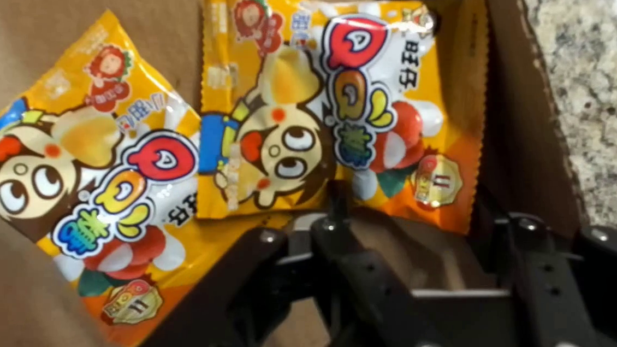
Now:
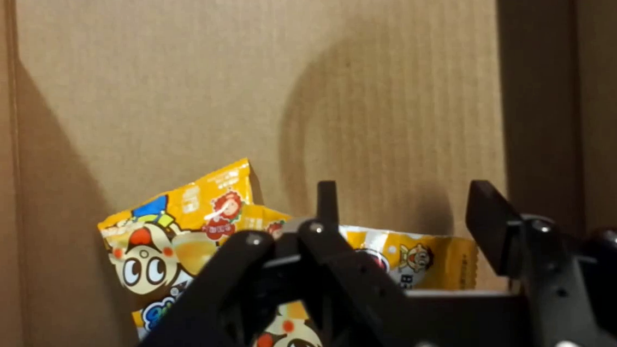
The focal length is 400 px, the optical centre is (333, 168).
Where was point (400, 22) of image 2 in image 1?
out of view
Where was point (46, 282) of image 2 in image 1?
out of view
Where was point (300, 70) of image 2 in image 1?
out of view
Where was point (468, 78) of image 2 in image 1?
out of view
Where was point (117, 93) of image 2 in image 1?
out of view
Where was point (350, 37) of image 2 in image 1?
out of view
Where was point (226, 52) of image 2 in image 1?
out of view
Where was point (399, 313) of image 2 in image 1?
on the gripper
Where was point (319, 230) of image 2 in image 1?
on the gripper
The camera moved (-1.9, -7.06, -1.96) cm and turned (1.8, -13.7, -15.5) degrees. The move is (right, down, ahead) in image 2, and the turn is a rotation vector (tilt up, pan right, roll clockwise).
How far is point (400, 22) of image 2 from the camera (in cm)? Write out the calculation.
In image 1: out of view, so can't triangulate
Depth ~ 19.3 cm
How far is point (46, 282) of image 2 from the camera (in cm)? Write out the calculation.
In image 1: out of view, so can't triangulate
Depth ~ 25.5 cm
